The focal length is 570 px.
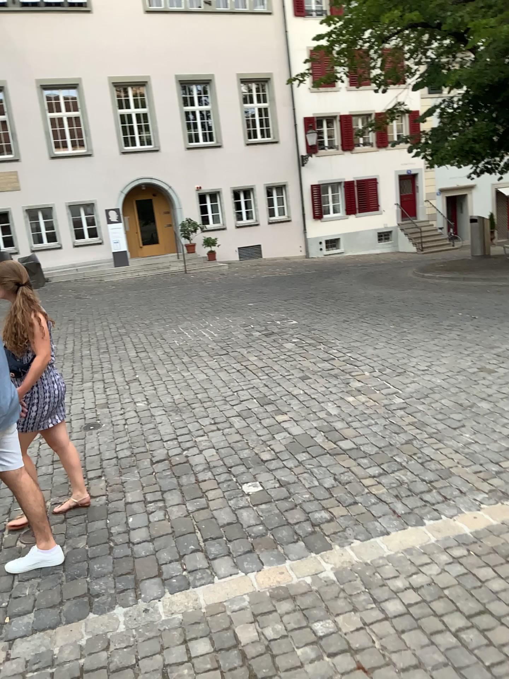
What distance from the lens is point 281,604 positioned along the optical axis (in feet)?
8.73

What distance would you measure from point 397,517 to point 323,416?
1638 mm

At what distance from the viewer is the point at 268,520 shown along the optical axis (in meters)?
3.41

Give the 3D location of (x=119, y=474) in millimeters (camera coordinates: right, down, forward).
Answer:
(-999, 1007, 4152)

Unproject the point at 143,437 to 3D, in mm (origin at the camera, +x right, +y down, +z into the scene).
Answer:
(-951, 847, 4789)

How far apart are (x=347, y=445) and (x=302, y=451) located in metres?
0.34

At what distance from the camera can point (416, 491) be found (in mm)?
3566

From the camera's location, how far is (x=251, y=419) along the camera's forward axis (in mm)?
4965

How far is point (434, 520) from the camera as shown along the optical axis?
128 inches

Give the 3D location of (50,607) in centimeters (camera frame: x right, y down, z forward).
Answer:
(-101, 133, 280)

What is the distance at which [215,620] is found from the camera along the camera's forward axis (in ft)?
8.54

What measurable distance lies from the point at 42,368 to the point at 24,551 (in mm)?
1084

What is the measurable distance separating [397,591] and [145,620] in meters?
1.19

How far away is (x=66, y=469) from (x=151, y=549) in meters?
0.88

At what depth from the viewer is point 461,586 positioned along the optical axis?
266cm

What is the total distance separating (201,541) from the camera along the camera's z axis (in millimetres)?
3250

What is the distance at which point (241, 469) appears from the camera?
4.09m
